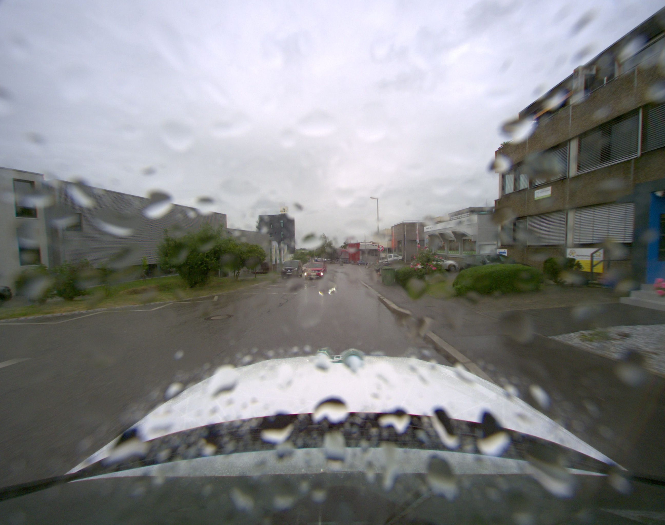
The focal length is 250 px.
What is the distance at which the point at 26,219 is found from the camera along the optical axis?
58.7ft

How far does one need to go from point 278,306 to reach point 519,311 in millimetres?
6928

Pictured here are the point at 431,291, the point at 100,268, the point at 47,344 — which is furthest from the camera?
the point at 100,268

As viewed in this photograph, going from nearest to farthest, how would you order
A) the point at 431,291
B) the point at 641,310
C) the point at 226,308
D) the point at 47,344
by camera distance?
the point at 47,344 → the point at 641,310 → the point at 226,308 → the point at 431,291

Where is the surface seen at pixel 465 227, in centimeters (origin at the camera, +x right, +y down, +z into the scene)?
(1344, -343, 2607)

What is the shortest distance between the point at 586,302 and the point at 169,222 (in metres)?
34.2

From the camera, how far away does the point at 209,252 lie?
1365cm

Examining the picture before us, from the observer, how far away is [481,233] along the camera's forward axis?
82.2 ft

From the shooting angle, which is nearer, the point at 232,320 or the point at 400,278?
the point at 232,320

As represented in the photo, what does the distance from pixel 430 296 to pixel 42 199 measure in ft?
91.1

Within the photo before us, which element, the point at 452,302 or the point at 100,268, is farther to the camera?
the point at 100,268

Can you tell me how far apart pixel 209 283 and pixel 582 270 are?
1887cm

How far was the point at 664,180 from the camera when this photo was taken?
5.94m

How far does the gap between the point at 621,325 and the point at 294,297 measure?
949cm

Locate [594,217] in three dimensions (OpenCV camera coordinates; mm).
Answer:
(11076, -1846, 10732)

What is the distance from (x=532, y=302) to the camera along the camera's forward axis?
721 cm

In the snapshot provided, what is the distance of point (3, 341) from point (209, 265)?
8414mm

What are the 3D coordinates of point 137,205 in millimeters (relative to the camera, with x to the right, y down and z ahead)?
(-19738, -5423, 24570)

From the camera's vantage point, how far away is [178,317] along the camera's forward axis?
24.1 feet

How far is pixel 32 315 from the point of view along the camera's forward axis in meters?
7.88

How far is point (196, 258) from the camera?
13.0 metres

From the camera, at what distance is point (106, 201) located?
21778mm

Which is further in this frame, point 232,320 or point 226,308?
point 226,308
